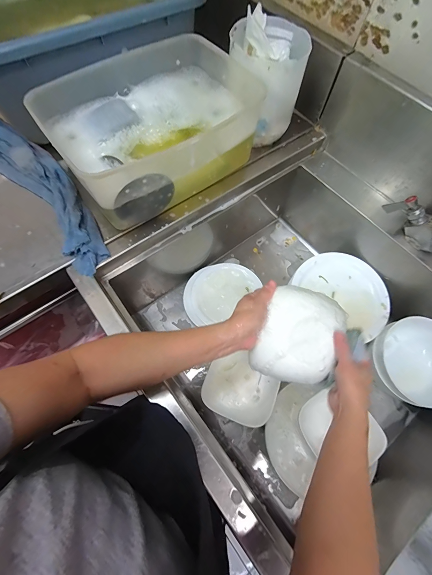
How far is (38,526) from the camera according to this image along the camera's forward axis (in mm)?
164

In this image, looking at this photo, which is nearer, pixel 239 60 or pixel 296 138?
pixel 239 60

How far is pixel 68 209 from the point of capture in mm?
519

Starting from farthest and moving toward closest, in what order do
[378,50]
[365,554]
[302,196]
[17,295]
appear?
[302,196], [378,50], [17,295], [365,554]

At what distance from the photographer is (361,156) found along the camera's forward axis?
0.620 metres

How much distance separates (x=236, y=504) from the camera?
350 mm

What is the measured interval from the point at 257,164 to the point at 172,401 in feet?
1.733

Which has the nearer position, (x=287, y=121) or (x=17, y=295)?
(x=17, y=295)

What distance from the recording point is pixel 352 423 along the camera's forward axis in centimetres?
34.1

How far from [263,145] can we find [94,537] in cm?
69.3

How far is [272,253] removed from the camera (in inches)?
30.86

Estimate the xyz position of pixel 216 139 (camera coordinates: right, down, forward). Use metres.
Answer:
(0.001, -0.254, 0.452)

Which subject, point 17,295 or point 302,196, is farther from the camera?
point 302,196

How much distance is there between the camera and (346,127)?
60.9 centimetres

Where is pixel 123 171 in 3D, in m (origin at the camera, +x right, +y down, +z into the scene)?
(-0.138, -0.173, 0.394)

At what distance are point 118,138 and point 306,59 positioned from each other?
374 mm

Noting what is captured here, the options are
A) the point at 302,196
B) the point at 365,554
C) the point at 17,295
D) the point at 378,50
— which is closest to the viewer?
the point at 365,554

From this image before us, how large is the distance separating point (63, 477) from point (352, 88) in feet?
2.529

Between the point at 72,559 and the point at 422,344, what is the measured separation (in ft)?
2.347

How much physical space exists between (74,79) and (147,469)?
63.1cm

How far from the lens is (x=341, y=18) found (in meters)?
0.545

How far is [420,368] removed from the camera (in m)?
0.599

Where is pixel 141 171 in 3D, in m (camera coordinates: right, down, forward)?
(-0.117, -0.182, 0.413)
